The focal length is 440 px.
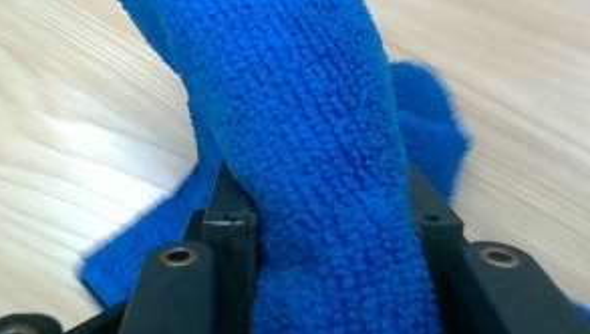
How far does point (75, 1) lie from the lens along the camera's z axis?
0.598ft

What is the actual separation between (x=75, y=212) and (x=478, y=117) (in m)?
0.140

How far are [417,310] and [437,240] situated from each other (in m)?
0.013

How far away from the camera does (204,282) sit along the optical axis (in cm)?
6.3

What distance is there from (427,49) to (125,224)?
130 mm

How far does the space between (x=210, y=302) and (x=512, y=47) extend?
16.8cm

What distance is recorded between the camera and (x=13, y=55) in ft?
0.541

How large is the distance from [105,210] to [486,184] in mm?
122

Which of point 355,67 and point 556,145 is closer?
point 355,67

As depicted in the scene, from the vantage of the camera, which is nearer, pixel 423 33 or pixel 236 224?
pixel 236 224

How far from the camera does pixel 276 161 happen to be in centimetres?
7.4

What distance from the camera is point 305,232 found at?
0.239 ft

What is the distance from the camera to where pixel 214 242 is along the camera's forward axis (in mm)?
73

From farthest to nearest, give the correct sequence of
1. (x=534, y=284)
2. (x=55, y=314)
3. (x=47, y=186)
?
1. (x=47, y=186)
2. (x=55, y=314)
3. (x=534, y=284)

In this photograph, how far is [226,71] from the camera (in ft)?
0.246

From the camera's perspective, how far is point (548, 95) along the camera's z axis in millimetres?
166

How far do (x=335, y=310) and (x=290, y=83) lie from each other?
0.124ft

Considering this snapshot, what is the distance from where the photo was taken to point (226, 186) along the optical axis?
8.4cm

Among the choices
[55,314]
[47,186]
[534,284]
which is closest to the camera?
[534,284]

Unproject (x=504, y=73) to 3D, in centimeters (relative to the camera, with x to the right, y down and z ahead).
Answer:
(8.0, -3.6, 17.0)

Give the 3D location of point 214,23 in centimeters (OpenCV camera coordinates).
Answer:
(-1.4, -2.5, 7.6)

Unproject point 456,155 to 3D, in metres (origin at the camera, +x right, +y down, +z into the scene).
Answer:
(0.051, -0.004, 0.141)

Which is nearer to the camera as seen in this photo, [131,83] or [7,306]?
[7,306]
